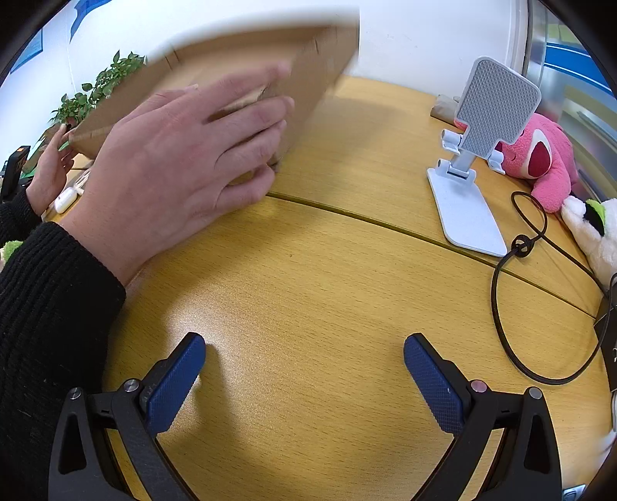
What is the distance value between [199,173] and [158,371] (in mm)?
95

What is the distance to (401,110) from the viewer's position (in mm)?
355

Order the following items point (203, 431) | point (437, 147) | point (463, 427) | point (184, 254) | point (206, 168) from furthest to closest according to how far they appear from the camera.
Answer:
point (437, 147)
point (184, 254)
point (206, 168)
point (203, 431)
point (463, 427)

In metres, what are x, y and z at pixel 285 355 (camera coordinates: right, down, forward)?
(-0.009, 0.042, 0.106)

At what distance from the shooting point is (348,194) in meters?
0.175

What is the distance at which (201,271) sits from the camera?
13.5 cm

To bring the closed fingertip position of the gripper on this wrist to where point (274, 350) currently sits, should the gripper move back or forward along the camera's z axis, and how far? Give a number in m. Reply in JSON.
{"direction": "back", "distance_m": 0.022}

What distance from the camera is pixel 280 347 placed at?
10.9 centimetres

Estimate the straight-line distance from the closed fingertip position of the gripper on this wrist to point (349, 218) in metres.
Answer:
0.081

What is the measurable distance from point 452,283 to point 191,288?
6.24 inches

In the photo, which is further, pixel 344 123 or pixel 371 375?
pixel 344 123

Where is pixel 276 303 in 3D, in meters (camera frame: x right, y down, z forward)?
(-0.015, 0.019, 0.122)

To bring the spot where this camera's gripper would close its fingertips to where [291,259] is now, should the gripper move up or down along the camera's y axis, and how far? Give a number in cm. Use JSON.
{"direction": "up", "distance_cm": 4.0}

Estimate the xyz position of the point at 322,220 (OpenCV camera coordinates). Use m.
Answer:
(0.012, -0.031, 0.159)

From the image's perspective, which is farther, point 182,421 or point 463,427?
point 182,421

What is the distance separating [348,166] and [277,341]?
0.166 meters

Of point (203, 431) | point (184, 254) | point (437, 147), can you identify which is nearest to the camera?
point (203, 431)

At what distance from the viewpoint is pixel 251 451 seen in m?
0.078

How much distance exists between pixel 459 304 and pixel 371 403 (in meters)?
0.078

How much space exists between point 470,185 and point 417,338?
178 millimetres

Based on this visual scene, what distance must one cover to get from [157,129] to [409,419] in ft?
0.584

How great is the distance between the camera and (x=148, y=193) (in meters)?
0.093

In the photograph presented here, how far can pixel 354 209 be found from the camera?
6.49 inches

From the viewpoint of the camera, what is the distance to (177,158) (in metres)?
0.094

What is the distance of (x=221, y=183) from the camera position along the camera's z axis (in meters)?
0.123

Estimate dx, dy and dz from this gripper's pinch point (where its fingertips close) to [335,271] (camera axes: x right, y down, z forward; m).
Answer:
(0.016, -0.034, 0.005)

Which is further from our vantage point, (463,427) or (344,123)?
(344,123)
